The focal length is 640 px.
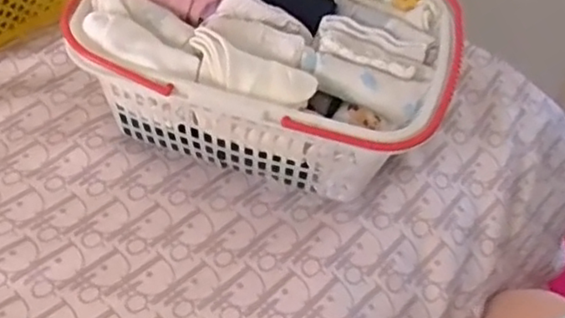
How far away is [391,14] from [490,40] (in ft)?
2.358

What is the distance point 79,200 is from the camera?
1.659ft

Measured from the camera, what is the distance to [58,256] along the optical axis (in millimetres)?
471

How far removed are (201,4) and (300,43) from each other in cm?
8.5

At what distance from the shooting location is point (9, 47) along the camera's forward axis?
59.5cm

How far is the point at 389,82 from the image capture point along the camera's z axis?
1.600 ft

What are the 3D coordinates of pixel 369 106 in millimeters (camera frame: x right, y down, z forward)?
(64, -39, 490)

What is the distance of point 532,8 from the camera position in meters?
1.114

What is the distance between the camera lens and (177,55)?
461 millimetres

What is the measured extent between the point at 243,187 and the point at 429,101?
0.165 m

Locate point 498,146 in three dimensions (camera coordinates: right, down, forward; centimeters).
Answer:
(18.8, -1.1, 58.4)

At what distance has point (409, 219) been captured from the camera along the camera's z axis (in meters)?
0.529

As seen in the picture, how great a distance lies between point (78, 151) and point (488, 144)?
357 mm

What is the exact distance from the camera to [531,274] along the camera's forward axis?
25.27 inches

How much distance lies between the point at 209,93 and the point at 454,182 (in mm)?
238

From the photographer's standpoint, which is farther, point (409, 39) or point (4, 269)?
point (409, 39)

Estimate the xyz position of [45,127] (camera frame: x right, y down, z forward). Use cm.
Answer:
(-20.5, -2.7, 54.2)

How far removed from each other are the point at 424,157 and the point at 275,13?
18.1 cm

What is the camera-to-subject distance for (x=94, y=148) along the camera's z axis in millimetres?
535
